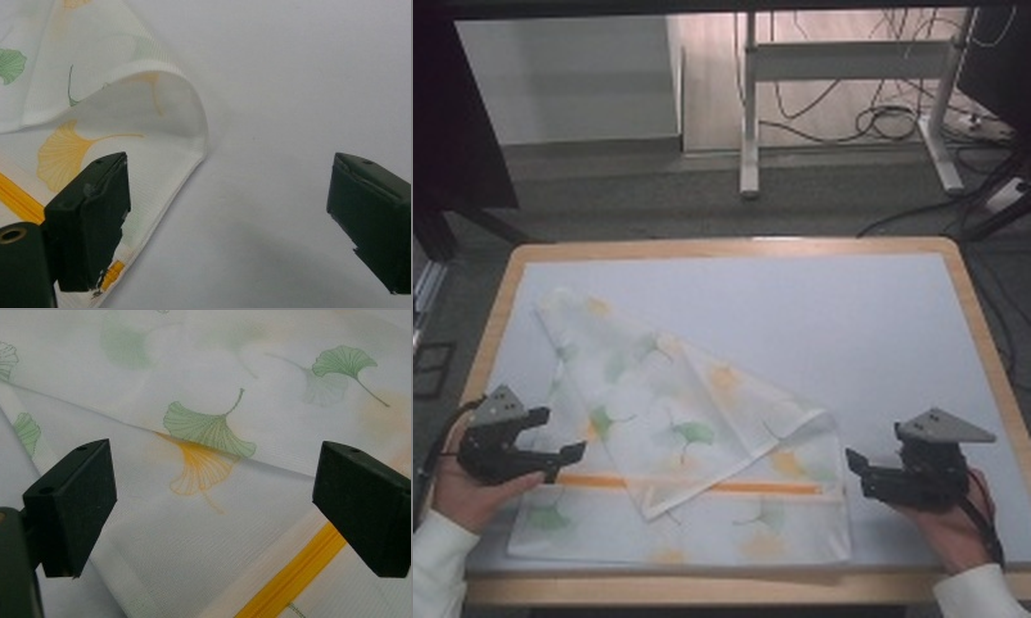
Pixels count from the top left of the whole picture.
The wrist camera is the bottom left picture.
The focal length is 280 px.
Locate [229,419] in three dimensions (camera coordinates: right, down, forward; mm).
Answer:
(14, -27, 170)

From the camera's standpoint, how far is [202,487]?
0.144 metres

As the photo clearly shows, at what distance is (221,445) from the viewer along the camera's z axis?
0.160m

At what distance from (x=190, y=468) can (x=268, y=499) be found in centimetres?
4.3

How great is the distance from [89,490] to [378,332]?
26.4cm

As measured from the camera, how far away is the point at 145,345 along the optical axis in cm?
19.6

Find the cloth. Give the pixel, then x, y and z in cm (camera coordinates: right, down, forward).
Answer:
(213,387), at (0.5, -5.0, 18.2)

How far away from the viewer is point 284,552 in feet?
0.431

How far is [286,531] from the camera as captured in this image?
137mm

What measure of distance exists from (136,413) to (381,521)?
0.436ft

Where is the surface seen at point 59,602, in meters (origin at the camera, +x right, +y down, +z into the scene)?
(-0.059, 0.056, 0.109)

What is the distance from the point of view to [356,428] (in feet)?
0.586

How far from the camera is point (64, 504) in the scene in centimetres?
6.8

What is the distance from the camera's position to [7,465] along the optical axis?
13.7 centimetres

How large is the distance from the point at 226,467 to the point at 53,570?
0.100m

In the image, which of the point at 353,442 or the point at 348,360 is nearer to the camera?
the point at 353,442

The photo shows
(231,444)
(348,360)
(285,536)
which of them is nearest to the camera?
(285,536)
